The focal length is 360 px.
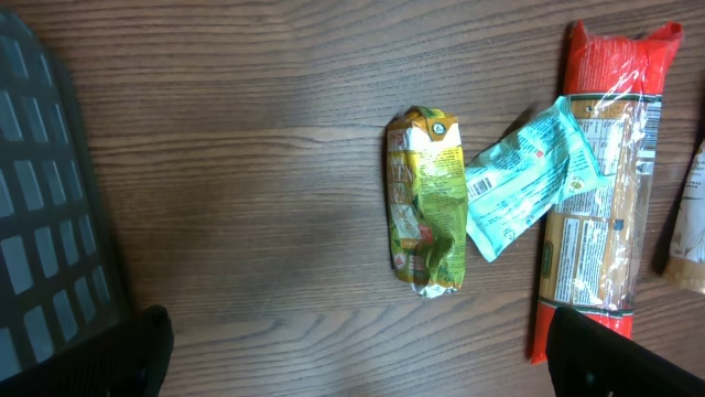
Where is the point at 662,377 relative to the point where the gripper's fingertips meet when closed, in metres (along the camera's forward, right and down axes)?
(-0.035, 0.054, -0.003)

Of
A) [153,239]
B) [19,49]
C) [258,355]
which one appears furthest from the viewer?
[258,355]

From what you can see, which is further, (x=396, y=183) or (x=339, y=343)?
(x=339, y=343)

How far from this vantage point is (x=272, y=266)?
1.002ft

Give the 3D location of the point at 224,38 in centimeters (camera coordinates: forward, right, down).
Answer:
(27.6, -10.1, -12.5)

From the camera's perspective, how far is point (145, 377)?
85 mm

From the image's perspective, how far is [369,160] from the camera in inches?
11.97

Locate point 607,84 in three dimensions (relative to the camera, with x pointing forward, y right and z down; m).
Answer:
(0.286, 0.204, -0.093)

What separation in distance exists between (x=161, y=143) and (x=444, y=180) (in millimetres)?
220

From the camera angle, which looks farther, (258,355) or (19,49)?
(258,355)

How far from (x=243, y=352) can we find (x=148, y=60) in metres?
0.251

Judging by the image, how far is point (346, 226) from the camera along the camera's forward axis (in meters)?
0.309

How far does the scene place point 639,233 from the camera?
30.4cm

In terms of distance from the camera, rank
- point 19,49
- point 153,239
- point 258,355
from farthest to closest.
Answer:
point 258,355 → point 153,239 → point 19,49

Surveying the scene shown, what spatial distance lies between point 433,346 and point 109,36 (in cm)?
37.4

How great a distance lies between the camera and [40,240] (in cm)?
18.5

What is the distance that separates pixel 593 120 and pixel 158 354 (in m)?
0.333

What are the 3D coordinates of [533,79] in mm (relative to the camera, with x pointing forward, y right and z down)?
(313, 158, -105)

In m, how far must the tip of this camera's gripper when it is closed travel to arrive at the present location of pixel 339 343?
0.248

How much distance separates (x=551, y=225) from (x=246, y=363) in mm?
298

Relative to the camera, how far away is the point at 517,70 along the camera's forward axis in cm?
31.0

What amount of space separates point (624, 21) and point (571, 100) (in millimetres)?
98

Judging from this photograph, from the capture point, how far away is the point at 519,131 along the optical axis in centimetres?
29.6

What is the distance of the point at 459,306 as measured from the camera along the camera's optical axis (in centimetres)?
33.5

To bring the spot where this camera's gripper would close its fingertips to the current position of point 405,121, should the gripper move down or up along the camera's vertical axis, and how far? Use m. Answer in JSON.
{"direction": "up", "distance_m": 0.091}

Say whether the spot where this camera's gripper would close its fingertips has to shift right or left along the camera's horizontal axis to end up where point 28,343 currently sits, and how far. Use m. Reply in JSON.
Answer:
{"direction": "left", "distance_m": 0.151}
